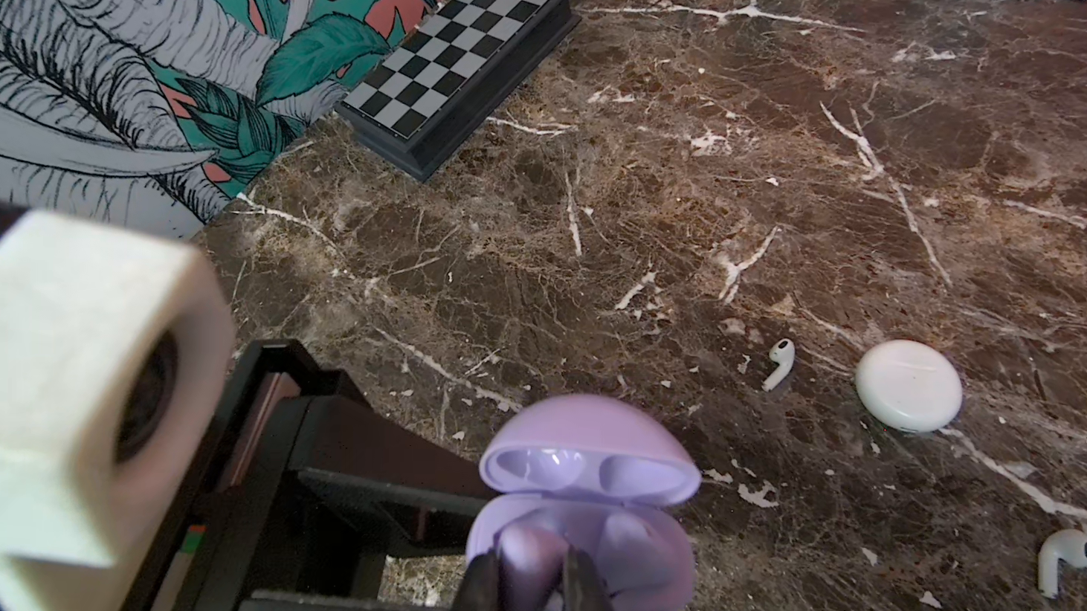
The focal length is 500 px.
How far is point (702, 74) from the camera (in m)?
0.459
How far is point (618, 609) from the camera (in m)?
0.102
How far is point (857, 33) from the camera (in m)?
0.436
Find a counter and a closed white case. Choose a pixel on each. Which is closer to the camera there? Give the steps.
Counter: at (822, 140), depth ≈ 39.4 cm
Closed white case: at (909, 386), depth ≈ 27.8 cm
Comparison: 27.8 < 39.4
Closer to the camera: closed white case
